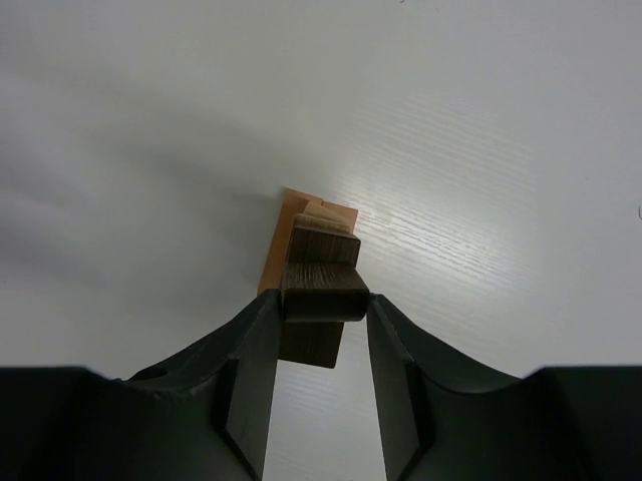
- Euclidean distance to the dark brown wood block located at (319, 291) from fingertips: 15mm.
